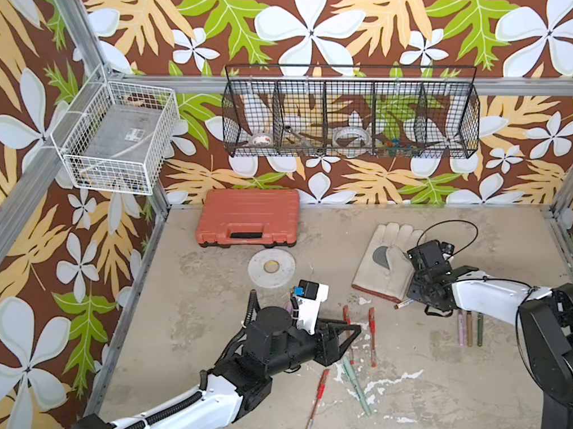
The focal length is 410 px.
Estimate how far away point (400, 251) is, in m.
1.107
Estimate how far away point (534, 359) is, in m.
0.562
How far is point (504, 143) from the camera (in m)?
1.097
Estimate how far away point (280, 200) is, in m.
1.203
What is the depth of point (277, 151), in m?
0.918
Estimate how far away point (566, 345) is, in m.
0.529
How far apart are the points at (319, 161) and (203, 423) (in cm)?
77.6
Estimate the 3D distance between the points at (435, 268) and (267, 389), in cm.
38.7
